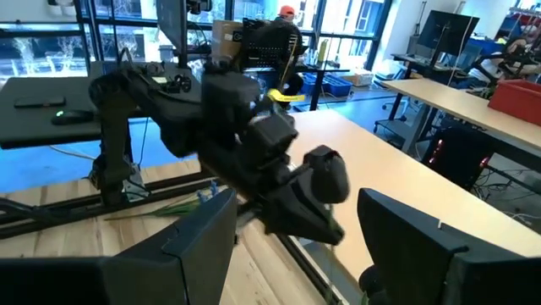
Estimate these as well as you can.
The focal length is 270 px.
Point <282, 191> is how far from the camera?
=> Approximately 29.3cm
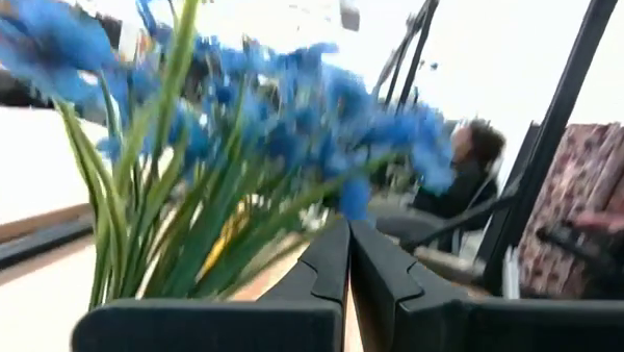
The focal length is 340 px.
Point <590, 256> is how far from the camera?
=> Approximately 67.6cm
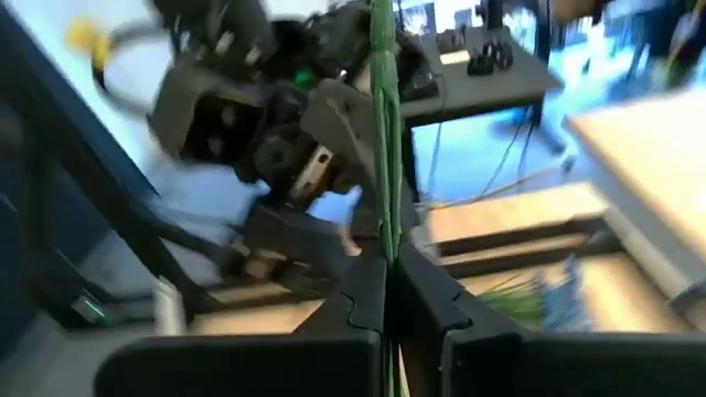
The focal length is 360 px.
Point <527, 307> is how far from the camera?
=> Approximately 52.0cm
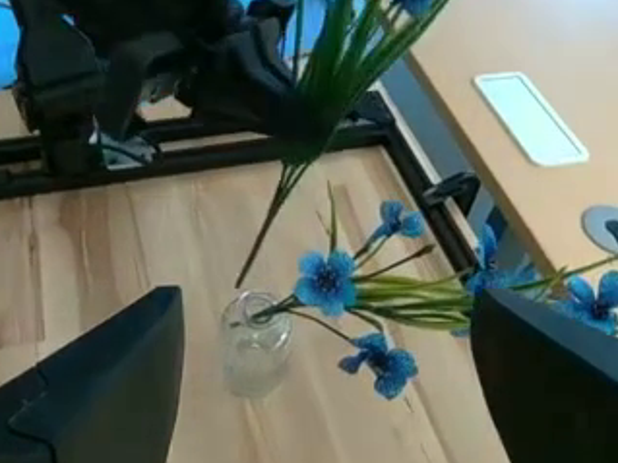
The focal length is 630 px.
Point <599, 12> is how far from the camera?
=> Approximately 107.7cm
